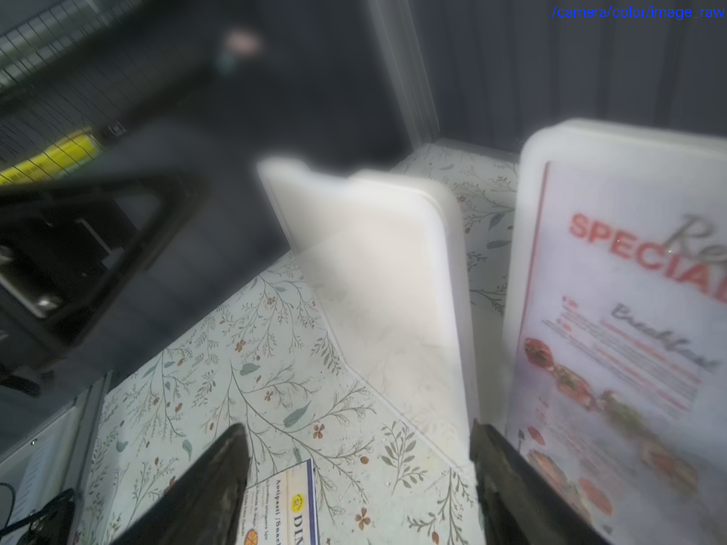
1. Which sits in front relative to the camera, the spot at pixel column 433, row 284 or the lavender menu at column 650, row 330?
The lavender menu at column 650, row 330.
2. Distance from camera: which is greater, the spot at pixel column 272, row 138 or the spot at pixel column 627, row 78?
The spot at pixel column 272, row 138.
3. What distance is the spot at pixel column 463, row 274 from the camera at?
0.125 m.
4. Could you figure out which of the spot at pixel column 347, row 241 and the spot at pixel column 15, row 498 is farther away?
The spot at pixel column 15, row 498.
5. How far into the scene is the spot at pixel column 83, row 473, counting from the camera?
0.404 m.
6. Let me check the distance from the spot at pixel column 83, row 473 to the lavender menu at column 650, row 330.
0.596 m.
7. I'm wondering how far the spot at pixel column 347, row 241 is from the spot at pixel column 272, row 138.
0.395 m.
